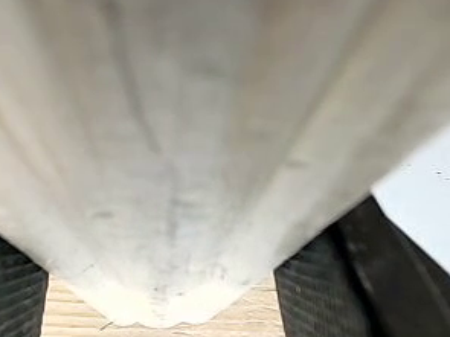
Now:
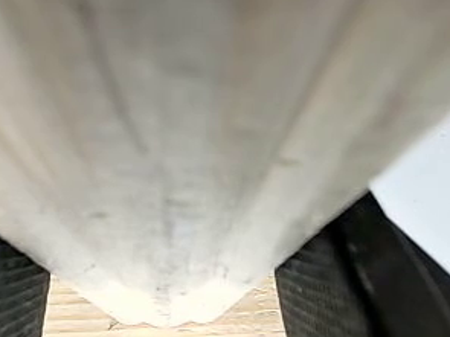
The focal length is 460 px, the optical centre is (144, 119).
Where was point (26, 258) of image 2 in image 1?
on the gripper
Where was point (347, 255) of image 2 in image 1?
on the gripper
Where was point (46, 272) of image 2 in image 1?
on the gripper
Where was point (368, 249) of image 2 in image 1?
on the gripper
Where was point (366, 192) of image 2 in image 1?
on the gripper
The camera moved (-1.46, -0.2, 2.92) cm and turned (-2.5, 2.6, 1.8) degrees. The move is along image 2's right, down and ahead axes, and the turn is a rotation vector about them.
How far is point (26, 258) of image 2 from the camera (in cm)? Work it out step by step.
Same point in image 1: it moves with the camera, so can't triangulate
Estimated depth ≈ 7.5 cm
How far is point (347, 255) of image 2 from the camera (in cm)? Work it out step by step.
Same point in image 1: it moves with the camera, so can't triangulate
Estimated depth ≈ 6.2 cm
